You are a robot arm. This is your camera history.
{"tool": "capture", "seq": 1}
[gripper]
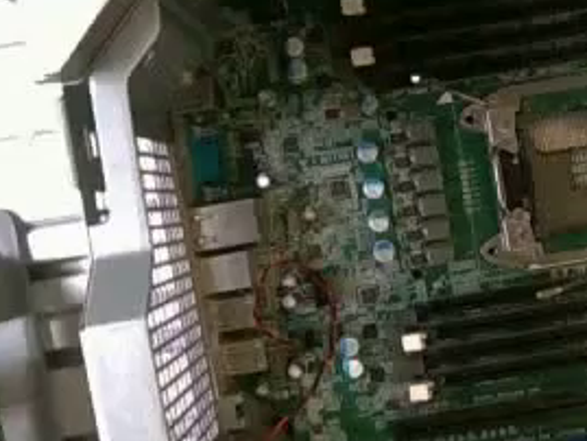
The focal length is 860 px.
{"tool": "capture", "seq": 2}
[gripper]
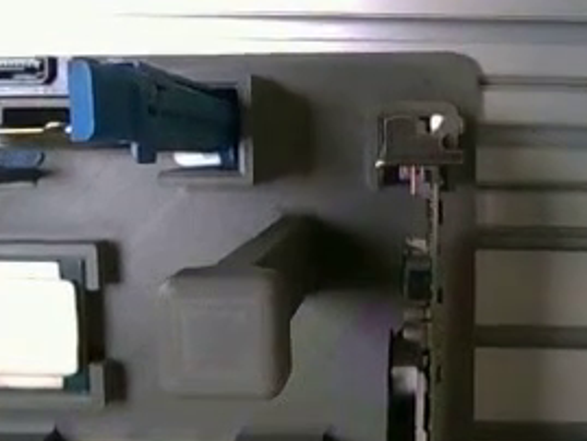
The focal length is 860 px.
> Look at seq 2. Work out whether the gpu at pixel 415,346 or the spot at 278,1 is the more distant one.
the spot at 278,1
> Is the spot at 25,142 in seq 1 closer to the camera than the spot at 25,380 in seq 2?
no
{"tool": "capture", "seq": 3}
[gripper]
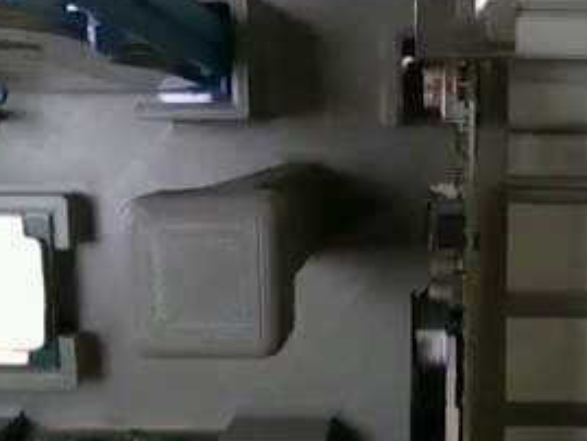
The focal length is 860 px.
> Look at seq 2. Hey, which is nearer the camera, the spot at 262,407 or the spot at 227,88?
the spot at 227,88
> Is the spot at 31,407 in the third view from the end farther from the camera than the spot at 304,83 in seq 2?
yes
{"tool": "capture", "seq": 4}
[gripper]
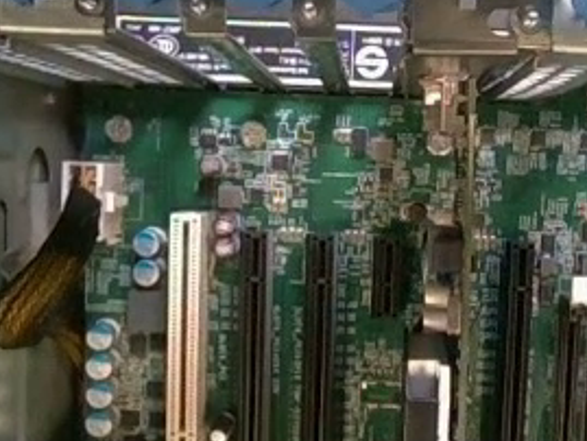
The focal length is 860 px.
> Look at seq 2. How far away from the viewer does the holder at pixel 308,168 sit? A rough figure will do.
around 332 millimeters
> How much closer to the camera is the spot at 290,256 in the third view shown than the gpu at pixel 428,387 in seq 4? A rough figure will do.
43 millimeters
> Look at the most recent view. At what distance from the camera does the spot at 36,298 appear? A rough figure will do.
around 209 millimeters
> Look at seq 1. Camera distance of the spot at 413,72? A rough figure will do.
around 349 millimeters
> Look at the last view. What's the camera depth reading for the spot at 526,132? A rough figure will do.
around 264 millimeters
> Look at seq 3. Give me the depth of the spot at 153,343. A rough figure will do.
around 154 millimeters
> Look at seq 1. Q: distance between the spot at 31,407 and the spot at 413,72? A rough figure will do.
around 222 millimeters
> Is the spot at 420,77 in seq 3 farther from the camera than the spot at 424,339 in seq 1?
no
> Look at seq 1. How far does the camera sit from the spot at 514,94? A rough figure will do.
around 347 millimeters
